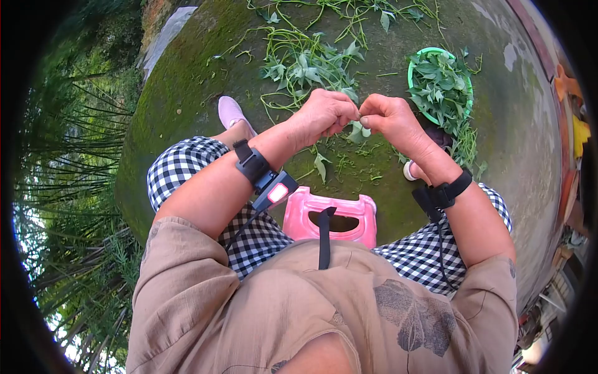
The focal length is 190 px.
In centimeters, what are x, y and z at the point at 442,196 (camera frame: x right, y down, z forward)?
(20.1, 1.2, 23.3)

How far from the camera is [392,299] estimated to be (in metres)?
0.19

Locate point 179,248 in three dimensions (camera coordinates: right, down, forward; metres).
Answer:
(-0.142, 0.067, 0.173)

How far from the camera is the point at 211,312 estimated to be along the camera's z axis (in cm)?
14.1

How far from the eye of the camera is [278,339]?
0.14 m

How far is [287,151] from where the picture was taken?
273 millimetres

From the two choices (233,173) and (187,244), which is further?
(233,173)

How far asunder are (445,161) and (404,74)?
20.75 inches

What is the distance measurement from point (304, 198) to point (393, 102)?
19.25 inches

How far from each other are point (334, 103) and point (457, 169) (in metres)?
0.21

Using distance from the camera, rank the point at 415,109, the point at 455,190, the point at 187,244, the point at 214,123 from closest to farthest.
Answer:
the point at 187,244
the point at 455,190
the point at 415,109
the point at 214,123

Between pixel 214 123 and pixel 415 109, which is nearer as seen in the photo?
pixel 415 109

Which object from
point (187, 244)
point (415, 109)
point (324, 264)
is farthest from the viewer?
point (415, 109)

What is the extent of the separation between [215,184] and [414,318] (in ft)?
0.94

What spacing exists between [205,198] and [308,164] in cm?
53.6

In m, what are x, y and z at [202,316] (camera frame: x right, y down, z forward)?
(-0.093, 0.114, 0.124)

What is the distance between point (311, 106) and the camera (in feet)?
0.87

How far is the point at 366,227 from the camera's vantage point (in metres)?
0.57

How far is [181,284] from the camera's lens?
14.5cm

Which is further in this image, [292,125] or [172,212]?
[292,125]

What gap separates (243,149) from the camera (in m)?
0.25

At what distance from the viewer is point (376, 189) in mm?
722

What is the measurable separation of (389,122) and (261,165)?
19.2 cm
